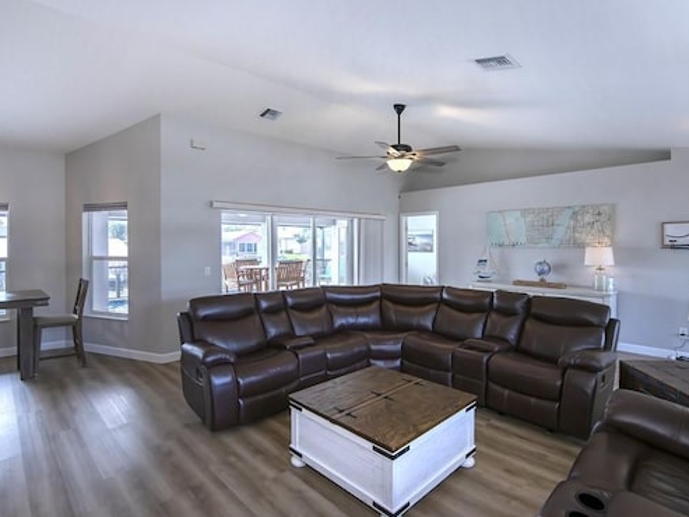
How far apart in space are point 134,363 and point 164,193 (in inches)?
84.7

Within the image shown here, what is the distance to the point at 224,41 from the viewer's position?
10.4ft

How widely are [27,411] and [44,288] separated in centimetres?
252

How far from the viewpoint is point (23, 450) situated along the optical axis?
8.99ft

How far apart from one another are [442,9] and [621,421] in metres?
2.52

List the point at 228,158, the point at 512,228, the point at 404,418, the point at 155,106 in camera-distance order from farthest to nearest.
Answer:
the point at 512,228
the point at 228,158
the point at 155,106
the point at 404,418

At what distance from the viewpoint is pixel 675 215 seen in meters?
5.04

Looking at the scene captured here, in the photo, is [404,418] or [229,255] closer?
[404,418]

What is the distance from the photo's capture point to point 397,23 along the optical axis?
2.60m

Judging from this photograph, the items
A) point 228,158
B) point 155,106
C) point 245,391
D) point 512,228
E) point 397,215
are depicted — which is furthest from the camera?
point 397,215

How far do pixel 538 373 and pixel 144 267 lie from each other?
453 cm

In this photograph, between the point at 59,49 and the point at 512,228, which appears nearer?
the point at 59,49

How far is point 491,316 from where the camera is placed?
4.08 meters

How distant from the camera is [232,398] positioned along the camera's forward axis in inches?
120

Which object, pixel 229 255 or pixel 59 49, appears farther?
pixel 229 255

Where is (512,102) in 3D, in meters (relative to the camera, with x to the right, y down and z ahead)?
(1.68, -1.56, 3.94)

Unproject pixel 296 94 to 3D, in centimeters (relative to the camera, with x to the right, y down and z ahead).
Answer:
(-55, -189, 451)

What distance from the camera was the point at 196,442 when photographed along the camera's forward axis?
289cm

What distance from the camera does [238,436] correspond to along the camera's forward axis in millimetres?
2989

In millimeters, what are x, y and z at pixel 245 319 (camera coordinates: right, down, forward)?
(-1016, 625, 3913)

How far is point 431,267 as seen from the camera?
7.64 m

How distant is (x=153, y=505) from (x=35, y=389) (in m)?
2.73

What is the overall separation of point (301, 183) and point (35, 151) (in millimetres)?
3632
